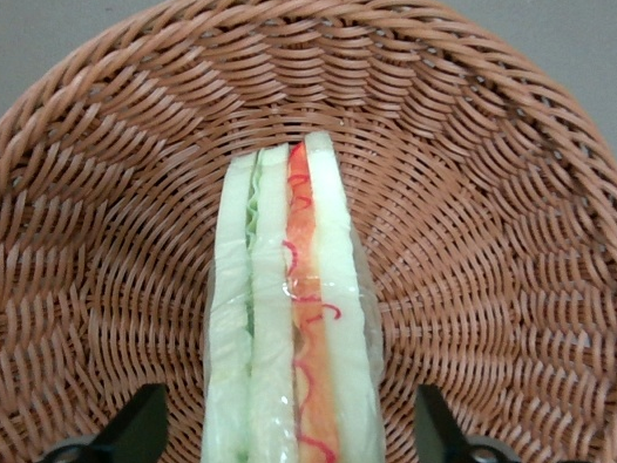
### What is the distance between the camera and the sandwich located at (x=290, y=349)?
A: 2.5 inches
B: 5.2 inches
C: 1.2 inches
B

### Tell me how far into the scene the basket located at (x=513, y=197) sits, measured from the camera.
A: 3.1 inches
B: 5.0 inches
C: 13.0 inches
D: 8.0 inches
D

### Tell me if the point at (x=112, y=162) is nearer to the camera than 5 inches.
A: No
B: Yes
A

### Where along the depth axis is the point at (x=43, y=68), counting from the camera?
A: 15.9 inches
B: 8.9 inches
B

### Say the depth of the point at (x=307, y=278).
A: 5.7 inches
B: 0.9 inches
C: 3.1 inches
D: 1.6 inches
A

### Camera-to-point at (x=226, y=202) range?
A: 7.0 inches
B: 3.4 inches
A

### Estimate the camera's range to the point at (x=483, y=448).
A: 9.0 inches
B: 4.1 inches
B

